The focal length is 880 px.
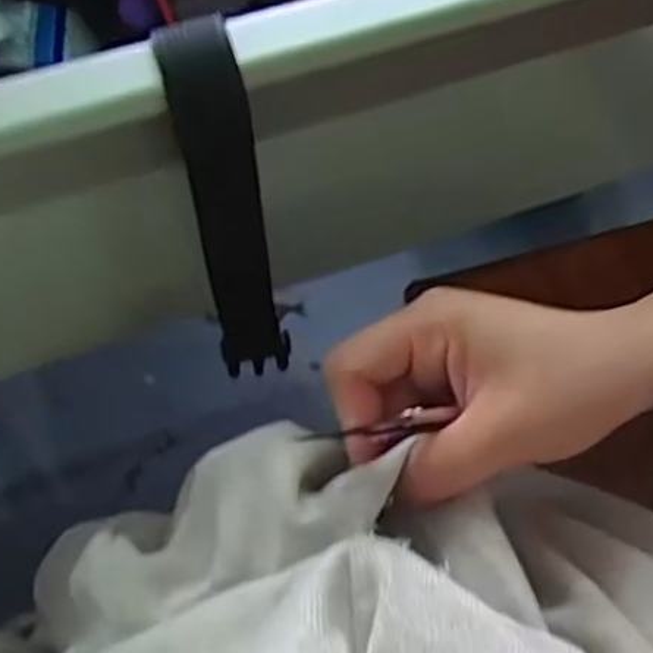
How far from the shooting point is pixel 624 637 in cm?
28.6

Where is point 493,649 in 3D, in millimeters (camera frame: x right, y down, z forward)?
(47, 91, 240)

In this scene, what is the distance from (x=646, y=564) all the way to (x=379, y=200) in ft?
0.682

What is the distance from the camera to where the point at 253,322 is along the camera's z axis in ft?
1.288

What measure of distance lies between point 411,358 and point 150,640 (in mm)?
127

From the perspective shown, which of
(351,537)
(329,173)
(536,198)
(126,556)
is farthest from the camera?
(536,198)

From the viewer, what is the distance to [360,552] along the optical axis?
0.875ft

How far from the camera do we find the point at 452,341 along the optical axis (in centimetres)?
30.0

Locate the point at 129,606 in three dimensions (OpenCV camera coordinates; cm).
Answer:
(-6.5, 9.3, 28.9)

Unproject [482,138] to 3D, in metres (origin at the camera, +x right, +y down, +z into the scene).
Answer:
(0.072, -0.086, 0.414)

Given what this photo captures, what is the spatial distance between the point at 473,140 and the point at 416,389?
151mm

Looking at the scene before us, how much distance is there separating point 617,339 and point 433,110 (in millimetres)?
138

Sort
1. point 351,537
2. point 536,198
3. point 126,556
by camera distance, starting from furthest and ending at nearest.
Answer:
1. point 536,198
2. point 126,556
3. point 351,537

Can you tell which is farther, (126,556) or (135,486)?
(135,486)

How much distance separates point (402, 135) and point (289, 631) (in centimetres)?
22.8

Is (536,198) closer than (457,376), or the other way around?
(457,376)

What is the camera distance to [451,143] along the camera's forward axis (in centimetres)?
41.1

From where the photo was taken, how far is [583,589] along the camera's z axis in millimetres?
301

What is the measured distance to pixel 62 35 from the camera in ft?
1.634

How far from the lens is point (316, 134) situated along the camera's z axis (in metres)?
0.370

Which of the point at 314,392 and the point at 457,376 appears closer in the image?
the point at 457,376

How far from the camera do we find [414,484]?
294 mm

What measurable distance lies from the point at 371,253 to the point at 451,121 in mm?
86
